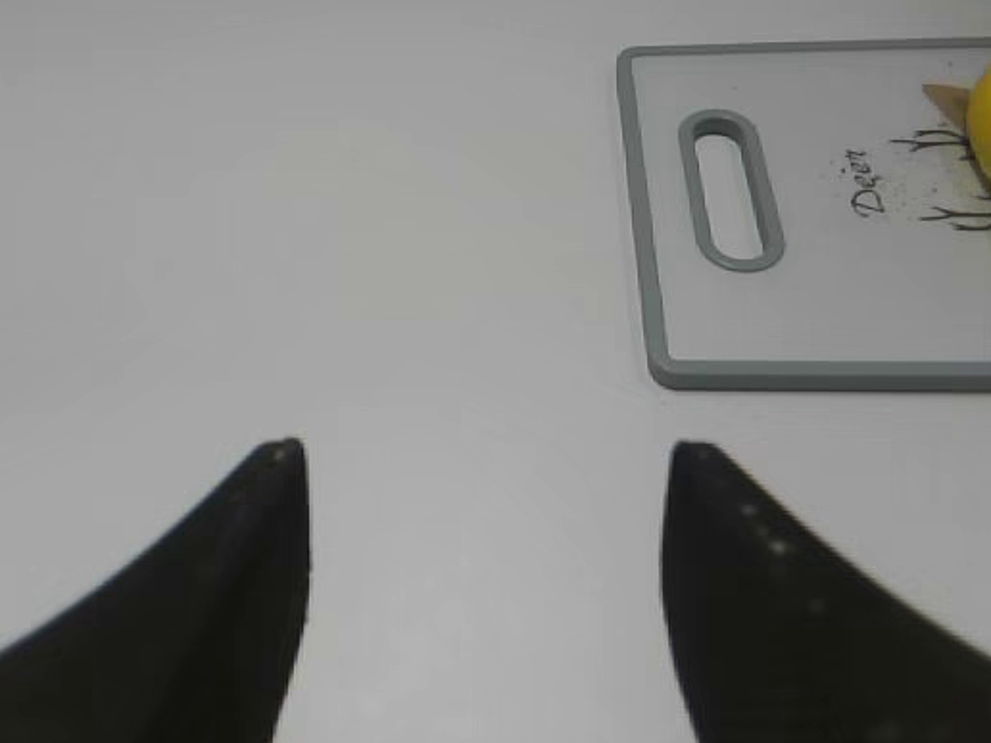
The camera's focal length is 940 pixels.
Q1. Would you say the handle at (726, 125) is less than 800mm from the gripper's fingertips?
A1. Yes.

